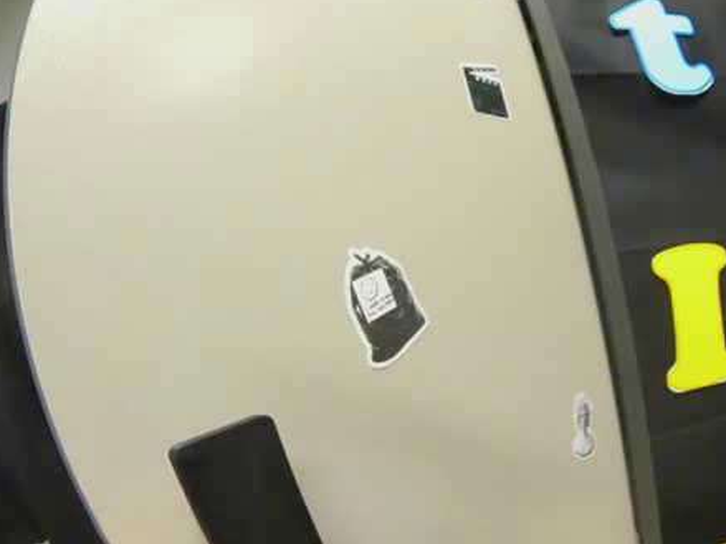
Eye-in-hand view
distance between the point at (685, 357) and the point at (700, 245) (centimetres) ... 24.9
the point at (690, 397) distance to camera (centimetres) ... 85.9
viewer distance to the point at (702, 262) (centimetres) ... 86.3
